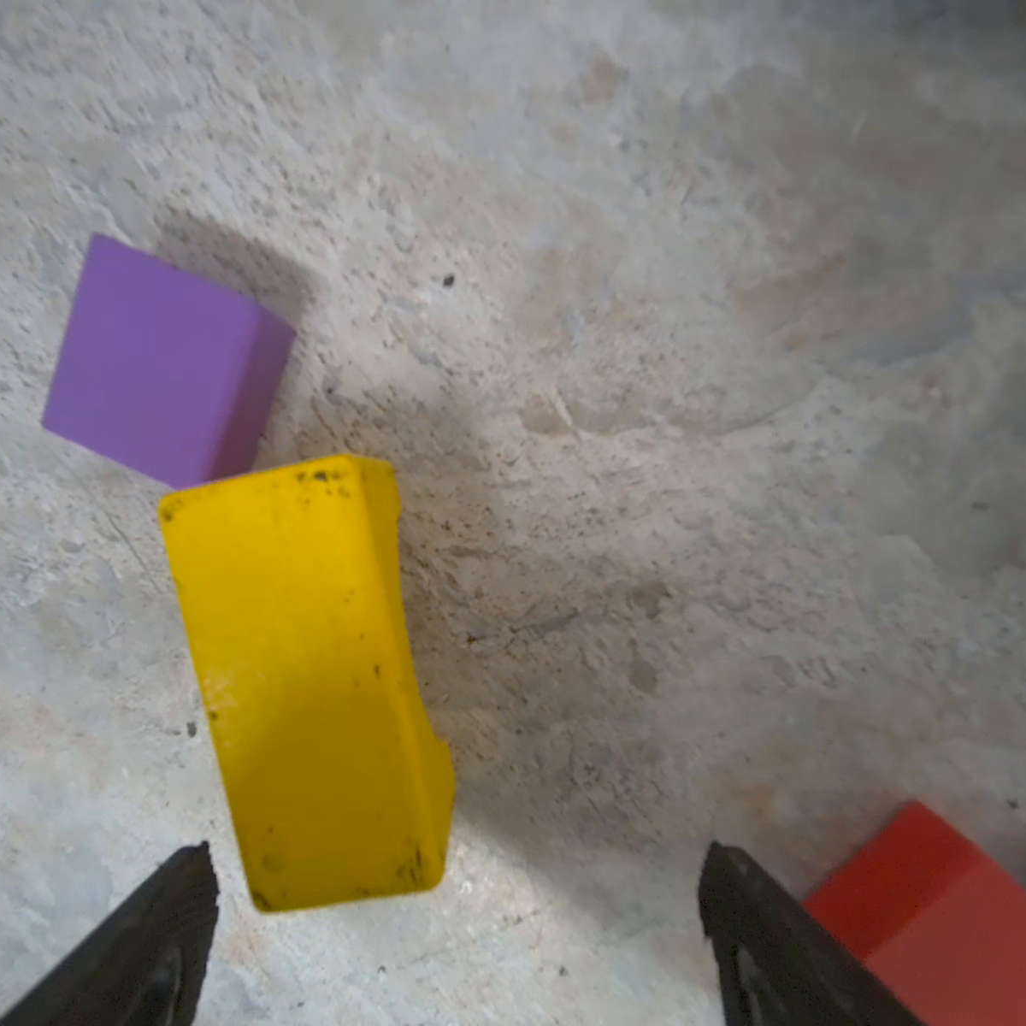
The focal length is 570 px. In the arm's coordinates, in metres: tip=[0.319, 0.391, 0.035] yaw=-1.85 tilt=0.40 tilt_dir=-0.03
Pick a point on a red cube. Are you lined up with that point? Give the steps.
Red cube: at (951, 916)
Spot straight below the gripper: (456, 830)
Offset right in the picture ≈ 0.078 m
Offset up in the picture ≈ -0.001 m
Picture right, in the arm's axes = (cos(yaw), sin(yaw)) = (cos(-1.85), sin(-1.85)) = (-0.276, -0.961)
Picture up, in the arm's axes = (-sin(yaw), cos(yaw)) = (0.961, -0.276)
Move = offset right × picture right + offset up × picture up = 0.078 × (-0.276, -0.961) + (-0.001) × (0.961, -0.276) = (-0.022, -0.075) m
New position = tip + move = (0.319, 0.391) + (-0.022, -0.075) = (0.297, 0.316) m
Length of the move = √((-0.022)² + (-0.075)²) = 0.078 m
Lined up (within 0.02 m)? 0.078 ≥ 0.02, so no
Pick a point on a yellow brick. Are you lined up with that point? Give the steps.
Yellow brick: at (311, 685)
Spot straight below the gripper: (456, 830)
Offset right in the picture ≈ -0.016 m
Offset up in the picture ≈ 0.035 m
Picture right, in the arm's axes = (cos(yaw), sin(yaw)) = (cos(-1.85), sin(-1.85)) = (-0.276, -0.961)
Picture up, in the arm's axes = (-sin(yaw), cos(yaw)) = (0.961, -0.276)
Move = offset right × picture right + offset up × picture up = -0.016 × (-0.276, -0.961) + 0.035 × (0.961, -0.276) = (0.038, 0.006) m
New position = tip + move = (0.319, 0.391) + (0.038, 0.006) = (0.357, 0.397) m
Length of the move = √(0.038² + 0.006²) = 0.038 m
Lined up (within 0.02 m)? 0.038 ≥ 0.02, so no
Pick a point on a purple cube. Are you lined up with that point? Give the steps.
Purple cube: at (166, 360)
Spot straight below the gripper: (456, 830)
Offset right in the picture ≈ -0.042 m
Offset up in the picture ≈ 0.078 m
Picture right, in the arm's axes = (cos(yaw), sin(yaw)) = (cos(-1.85), sin(-1.85)) = (-0.276, -0.961)
Picture up, in the arm's axes = (-sin(yaw), cos(yaw)) = (0.961, -0.276)
Move = offset right × picture right + offset up × picture up = -0.042 × (-0.276, -0.961) + 0.078 × (0.961, -0.276) = (0.087, 0.019) m
New position = tip + move = (0.319, 0.391) + (0.087, 0.019) = (0.406, 0.410) m
Length of the move = √(0.087² + 0.019²) = 0.089 m
Lined up (within 0.02 m)? 0.089 ≥ 0.02, so no
